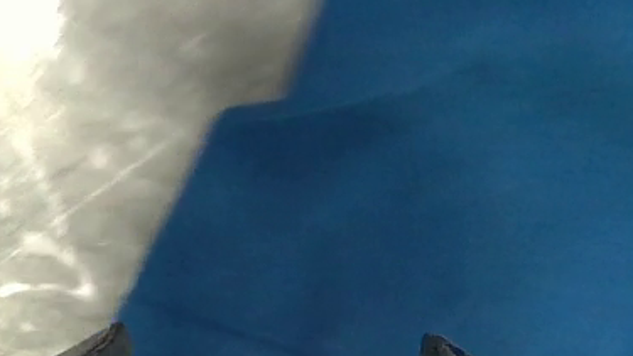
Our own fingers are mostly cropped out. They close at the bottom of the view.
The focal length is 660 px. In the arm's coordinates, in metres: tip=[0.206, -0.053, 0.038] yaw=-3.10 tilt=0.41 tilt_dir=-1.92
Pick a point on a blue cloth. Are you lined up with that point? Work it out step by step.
Blue cloth: pixel (549, 145)
Going straight down, the gripper lands at: (258, 277)
Offset right in the image ≈ 0.073 m
Offset up in the image ≈ 0.034 m
Image right, in the arm's axes = (cos(yaw), sin(yaw)) = (cos(-3.10), sin(-3.10)) = (-0.999, -0.042)
Image up, in the arm's axes = (-sin(yaw), cos(yaw)) = (0.042, -0.999)
Move = offset right * image right + offset up * image up = 0.073 * (-0.999, -0.042) + 0.034 * (0.042, -0.999) = (-0.071, -0.037) m
Goal = tip + move = (0.206, -0.053) + (-0.071, -0.037) = (0.135, -0.090) m
Distance to move = sqrt((-0.071)^2 + (-0.037)^2) = 0.080 m
Lined up (within 0.02 m)? 0.080 >= 0.02, so no
